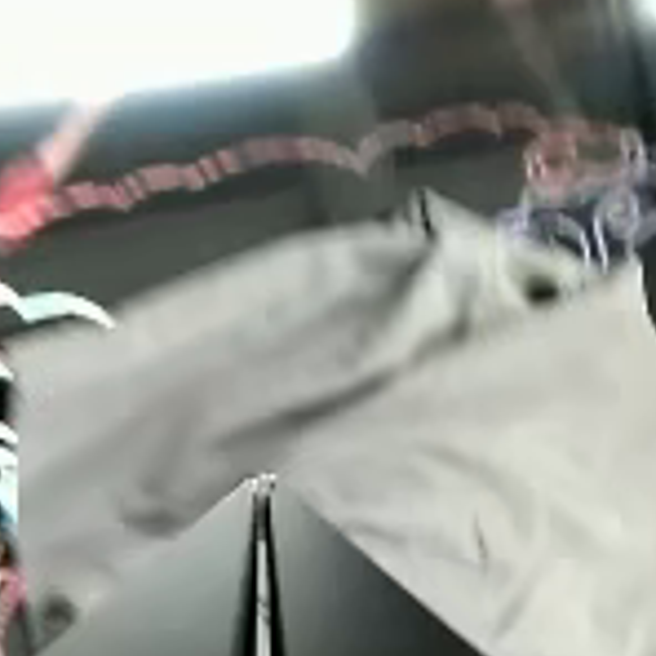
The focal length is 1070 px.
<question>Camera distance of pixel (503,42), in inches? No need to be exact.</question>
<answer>Roughly 19 in.</answer>
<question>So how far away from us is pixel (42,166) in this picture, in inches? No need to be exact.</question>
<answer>Roughly 16 in.</answer>
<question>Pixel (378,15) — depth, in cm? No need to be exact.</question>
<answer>Roughly 46 cm.</answer>
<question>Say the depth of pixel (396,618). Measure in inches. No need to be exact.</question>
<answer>Roughly 5 in.</answer>
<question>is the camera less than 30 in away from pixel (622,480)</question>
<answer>Yes.</answer>
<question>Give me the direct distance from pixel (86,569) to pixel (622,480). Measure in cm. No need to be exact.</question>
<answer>Roughly 23 cm.</answer>
